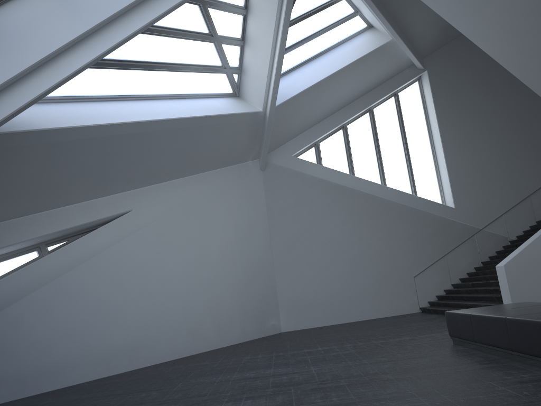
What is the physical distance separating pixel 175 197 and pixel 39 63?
561 centimetres

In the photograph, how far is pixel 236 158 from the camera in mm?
15188

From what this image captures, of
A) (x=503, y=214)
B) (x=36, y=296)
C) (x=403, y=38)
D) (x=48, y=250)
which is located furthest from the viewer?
(x=503, y=214)

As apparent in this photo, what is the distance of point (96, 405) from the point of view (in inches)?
262

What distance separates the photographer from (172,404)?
6.11 meters

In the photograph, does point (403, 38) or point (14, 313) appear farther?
point (403, 38)

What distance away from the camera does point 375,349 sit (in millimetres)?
8867

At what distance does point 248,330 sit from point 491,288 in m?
7.16

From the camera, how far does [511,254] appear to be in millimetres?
10833

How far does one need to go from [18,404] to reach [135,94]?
23.3 ft

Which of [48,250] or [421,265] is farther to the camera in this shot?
[421,265]

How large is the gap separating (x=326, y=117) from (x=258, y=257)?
6.07 meters

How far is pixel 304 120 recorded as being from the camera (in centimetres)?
1688

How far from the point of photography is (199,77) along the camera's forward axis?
1317cm

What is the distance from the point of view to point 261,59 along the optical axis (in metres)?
13.8

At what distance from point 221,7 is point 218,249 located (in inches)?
260

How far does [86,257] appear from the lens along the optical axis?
9897 millimetres

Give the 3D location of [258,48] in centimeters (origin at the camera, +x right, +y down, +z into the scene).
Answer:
(-35, -449, 1360)

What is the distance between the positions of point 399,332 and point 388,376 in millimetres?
5237

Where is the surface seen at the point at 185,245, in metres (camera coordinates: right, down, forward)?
(-2.26, 1.14, 12.51)

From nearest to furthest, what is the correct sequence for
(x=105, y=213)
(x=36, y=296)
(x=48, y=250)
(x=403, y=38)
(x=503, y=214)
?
(x=36, y=296)
(x=48, y=250)
(x=105, y=213)
(x=403, y=38)
(x=503, y=214)

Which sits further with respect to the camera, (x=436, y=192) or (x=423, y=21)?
(x=436, y=192)

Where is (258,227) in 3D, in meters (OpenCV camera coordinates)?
(-0.41, 0.80, 15.65)
